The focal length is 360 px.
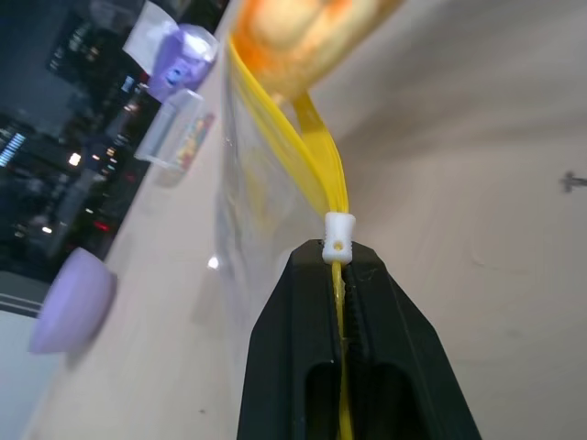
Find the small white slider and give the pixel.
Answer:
[338, 236]

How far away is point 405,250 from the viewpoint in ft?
0.525

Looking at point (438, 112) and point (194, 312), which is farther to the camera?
point (194, 312)

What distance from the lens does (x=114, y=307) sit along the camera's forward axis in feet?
1.471

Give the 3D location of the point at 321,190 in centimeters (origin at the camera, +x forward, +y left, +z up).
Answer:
(10.6, -0.8, 1.0)

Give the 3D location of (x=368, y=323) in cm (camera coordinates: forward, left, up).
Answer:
(6.5, -1.3, -1.8)

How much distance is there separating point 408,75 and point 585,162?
4.33 inches

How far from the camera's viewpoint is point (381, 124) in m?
0.205

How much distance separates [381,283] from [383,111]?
158 mm

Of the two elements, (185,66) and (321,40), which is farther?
(185,66)

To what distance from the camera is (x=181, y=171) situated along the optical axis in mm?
470

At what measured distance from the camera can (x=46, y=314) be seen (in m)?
0.423

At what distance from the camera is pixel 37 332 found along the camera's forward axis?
0.411 m

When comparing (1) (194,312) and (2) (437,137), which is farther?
(1) (194,312)

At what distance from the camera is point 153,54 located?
23.17 inches

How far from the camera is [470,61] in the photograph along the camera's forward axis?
175 millimetres

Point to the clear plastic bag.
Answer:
(251, 183)

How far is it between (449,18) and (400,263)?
14.2 centimetres
